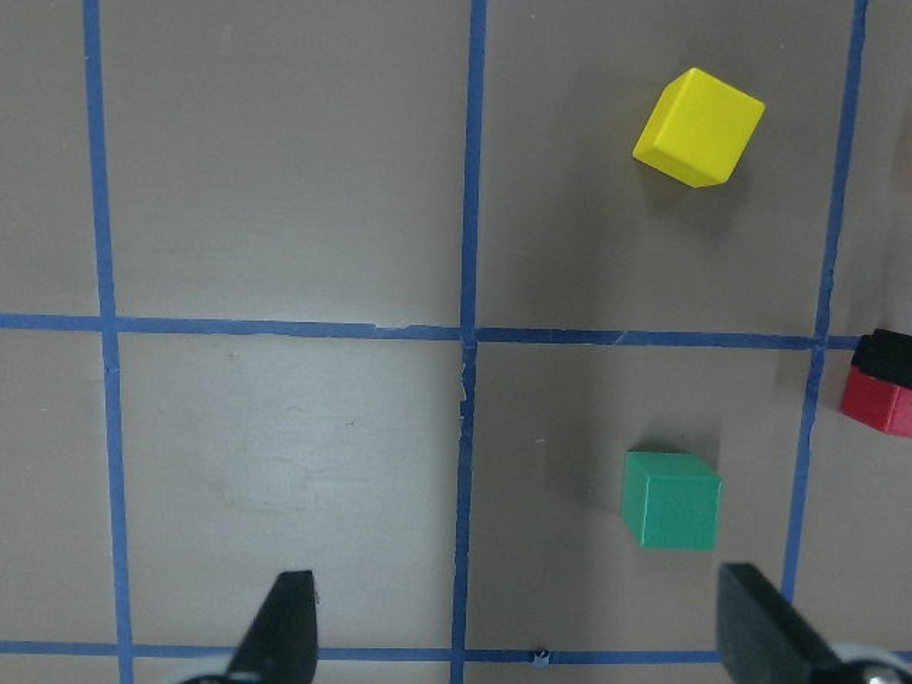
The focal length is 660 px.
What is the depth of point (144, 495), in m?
0.461
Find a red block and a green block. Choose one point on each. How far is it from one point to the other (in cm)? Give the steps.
Red block: pixel (875, 402), depth ≈ 43.0 cm
Green block: pixel (673, 492), depth ≈ 41.8 cm
Offset in the image plane ≈ 14.7 cm
Depth offset = 43.0 - 41.8 = 1.2 cm
Distance = sqrt(offset in the image plane^2 + depth offset^2) = sqrt(14.7^2 + 1.2^2) = 14.7 cm
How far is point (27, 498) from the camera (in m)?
0.458
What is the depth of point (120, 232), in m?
0.431
